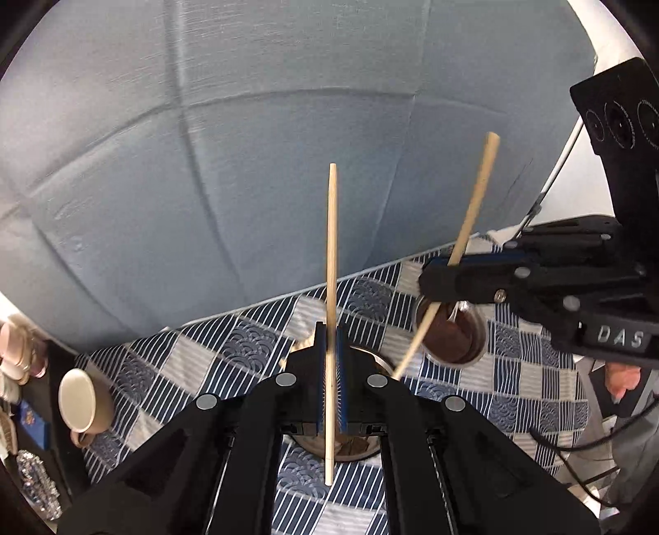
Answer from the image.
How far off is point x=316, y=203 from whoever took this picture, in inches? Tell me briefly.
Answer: The estimated depth of point x=316, y=203 from the camera is 10.4 in.
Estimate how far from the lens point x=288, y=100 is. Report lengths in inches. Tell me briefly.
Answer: Point x=288, y=100 appears at a camera distance of 6.4 in.
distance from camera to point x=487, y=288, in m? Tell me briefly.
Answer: The depth of point x=487, y=288 is 0.090 m.
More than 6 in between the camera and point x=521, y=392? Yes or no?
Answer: Yes
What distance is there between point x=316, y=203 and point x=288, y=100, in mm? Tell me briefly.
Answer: distance from point x=316, y=203 to point x=288, y=100 is roughly 120 mm
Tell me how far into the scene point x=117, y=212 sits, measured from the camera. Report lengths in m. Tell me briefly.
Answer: Point x=117, y=212 appears at a camera distance of 0.164 m.
